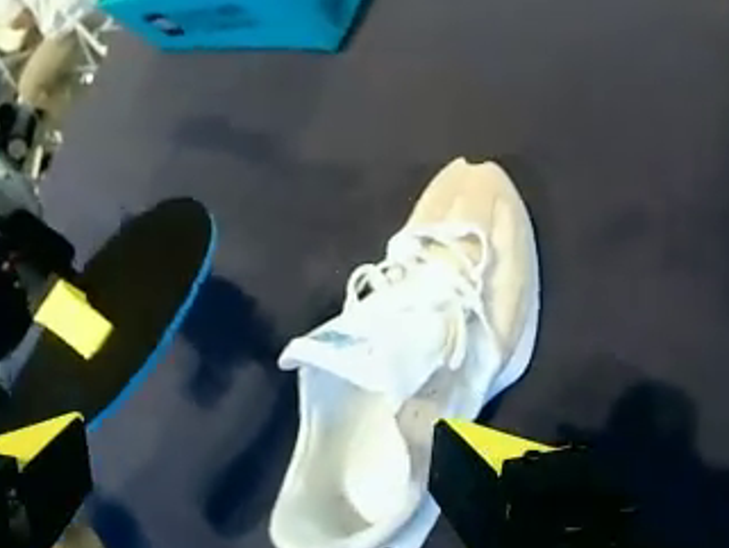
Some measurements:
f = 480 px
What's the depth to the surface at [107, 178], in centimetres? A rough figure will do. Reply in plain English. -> In camera coordinates, the surface at [107, 178] has a depth of 63 centimetres.
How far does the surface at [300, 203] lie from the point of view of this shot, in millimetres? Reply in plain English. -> The camera is separated from the surface at [300, 203] by 448 millimetres.
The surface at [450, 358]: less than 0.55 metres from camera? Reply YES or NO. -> YES
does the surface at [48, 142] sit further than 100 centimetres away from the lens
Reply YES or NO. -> YES
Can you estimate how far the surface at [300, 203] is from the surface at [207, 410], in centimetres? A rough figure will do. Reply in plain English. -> The vector from the surface at [207, 410] to the surface at [300, 203] has a length of 22 centimetres.
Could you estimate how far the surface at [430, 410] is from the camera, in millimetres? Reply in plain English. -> The estimated depth of the surface at [430, 410] from the camera is 247 millimetres.
